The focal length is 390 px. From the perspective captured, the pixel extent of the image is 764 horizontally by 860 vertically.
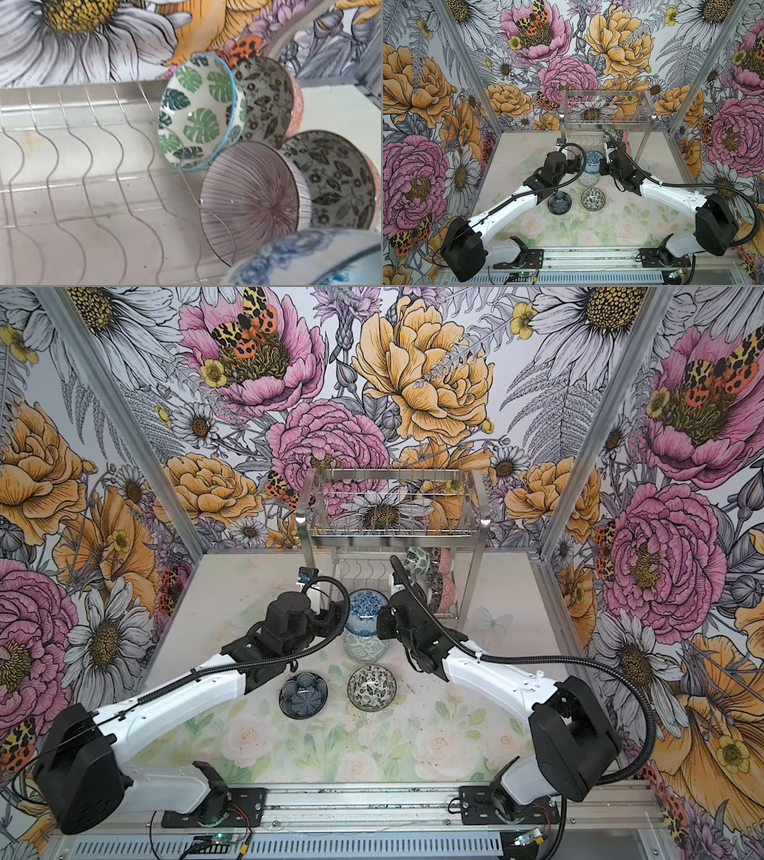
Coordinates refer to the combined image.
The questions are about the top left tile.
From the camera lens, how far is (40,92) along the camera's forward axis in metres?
0.444

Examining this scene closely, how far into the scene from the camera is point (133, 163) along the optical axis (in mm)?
432

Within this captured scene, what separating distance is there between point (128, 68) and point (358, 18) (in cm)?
40.4

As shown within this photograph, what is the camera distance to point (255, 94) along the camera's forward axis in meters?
0.530

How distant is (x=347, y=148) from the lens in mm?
395

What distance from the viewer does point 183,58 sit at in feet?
2.034

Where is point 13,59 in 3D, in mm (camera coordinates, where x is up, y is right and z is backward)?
(104, -235, -480)

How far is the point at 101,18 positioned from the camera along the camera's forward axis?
503 mm

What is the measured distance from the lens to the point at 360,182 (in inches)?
15.47

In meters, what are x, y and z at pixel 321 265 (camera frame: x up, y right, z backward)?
(-0.039, 0.041, -0.142)

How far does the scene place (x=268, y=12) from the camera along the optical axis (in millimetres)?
640

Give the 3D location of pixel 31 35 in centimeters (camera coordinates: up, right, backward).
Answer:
(13.0, -20.5, -47.0)

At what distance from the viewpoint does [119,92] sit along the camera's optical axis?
0.487 meters
